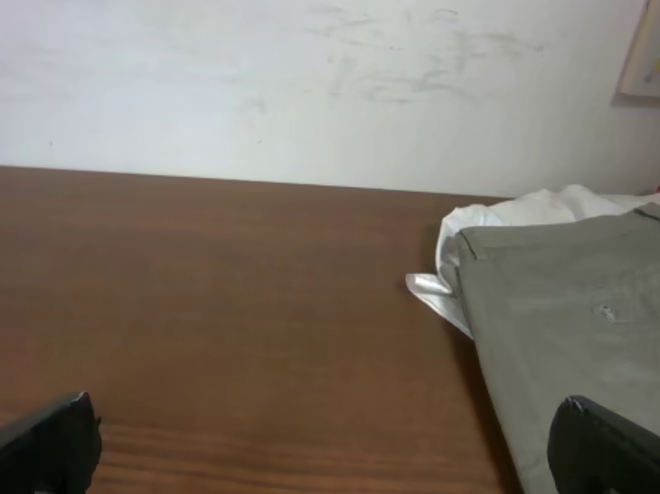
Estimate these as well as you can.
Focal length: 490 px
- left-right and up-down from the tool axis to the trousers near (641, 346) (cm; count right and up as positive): (23, -15)
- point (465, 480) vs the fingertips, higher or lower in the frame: lower
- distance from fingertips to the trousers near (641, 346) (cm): 35
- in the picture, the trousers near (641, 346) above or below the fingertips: above
